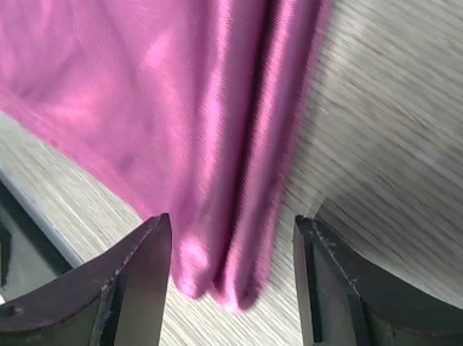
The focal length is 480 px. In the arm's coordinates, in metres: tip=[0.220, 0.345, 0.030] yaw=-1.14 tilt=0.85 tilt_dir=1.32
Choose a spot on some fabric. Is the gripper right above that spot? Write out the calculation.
Fabric: at (138, 21)
Going straight down, the gripper lands at: (253, 218)
Error right in the picture ≈ -0.060 m
Error up in the picture ≈ 0.058 m
Picture right, in the arm's axes = (cos(yaw), sin(yaw)) = (cos(-1.14), sin(-1.14)) = (0.418, -0.909)
Picture up, in the arm's axes = (-sin(yaw), cos(yaw)) = (0.909, 0.418)
Move = error right * picture right + error up * picture up = -0.060 * (0.418, -0.909) + 0.058 * (0.909, 0.418) = (0.028, 0.079) m
Target = tip + move = (0.220, 0.345) + (0.028, 0.079) = (0.248, 0.424) m
Length of the move = sqrt(0.028^2 + 0.079^2) = 0.084 m
Lined up (within 0.02 m)? 0.084 >= 0.02, so no
